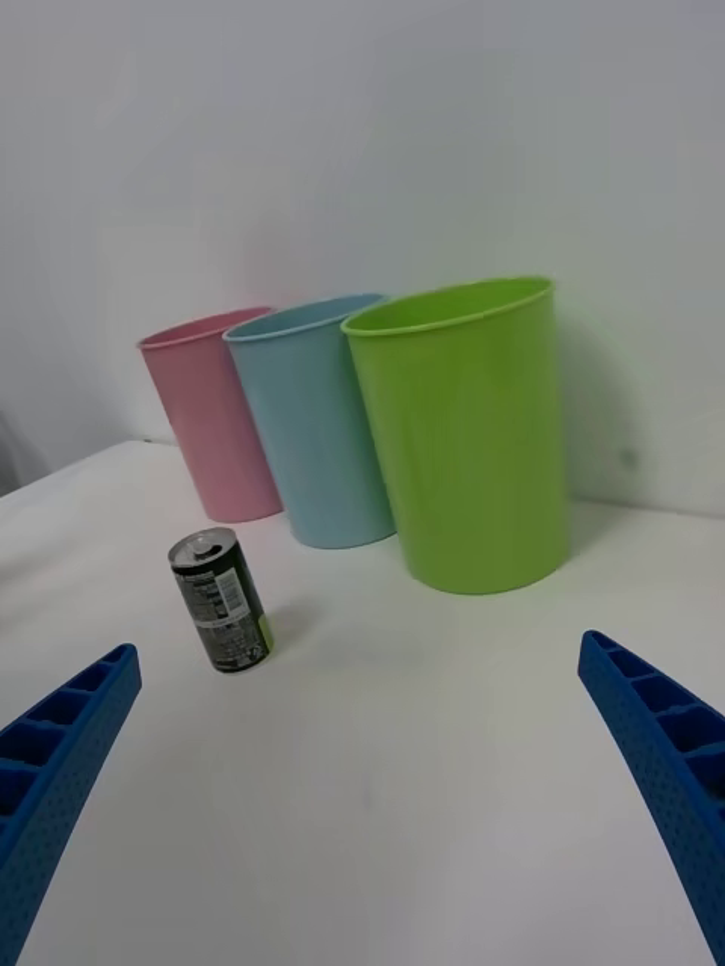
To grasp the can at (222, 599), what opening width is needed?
about 5 centimetres
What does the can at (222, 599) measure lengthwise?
about 11 centimetres
